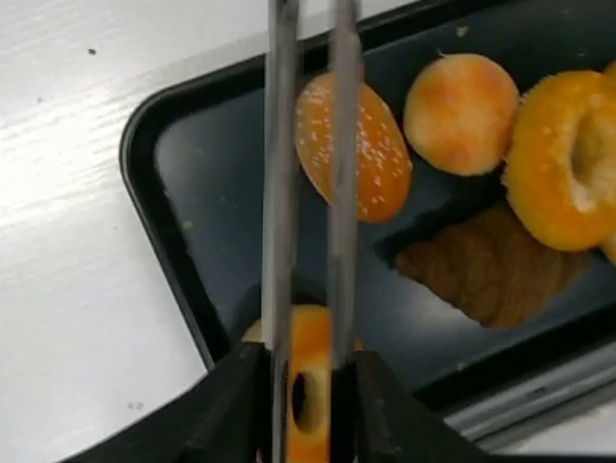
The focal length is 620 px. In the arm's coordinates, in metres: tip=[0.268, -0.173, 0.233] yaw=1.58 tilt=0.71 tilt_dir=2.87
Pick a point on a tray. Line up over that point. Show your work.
Tray: at (581, 7)
Going straight down, the gripper lands at: (232, 241)
Gap right in the image ≈ 0.210 m
Gap up in the image ≈ 0.139 m
Image right, in the arm's axes = (cos(yaw), sin(yaw)) = (cos(1.58), sin(1.58)) = (-0.009, 1.000)
Image up, in the arm's axes = (-sin(yaw), cos(yaw)) = (-1.000, -0.009)
Move = gap right × image right + gap up × image up = 0.210 × (-0.009, 1.000) + 0.139 × (-1.000, -0.009) = (-0.141, 0.209) m
Target = tip + move = (0.268, -0.173) + (-0.141, 0.209) = (0.127, 0.036) m
Length of the move = √((-0.141)² + 0.209²) = 0.252 m
Lined up before the move (within 0.02 m)? 0.252 ≥ 0.02, so no
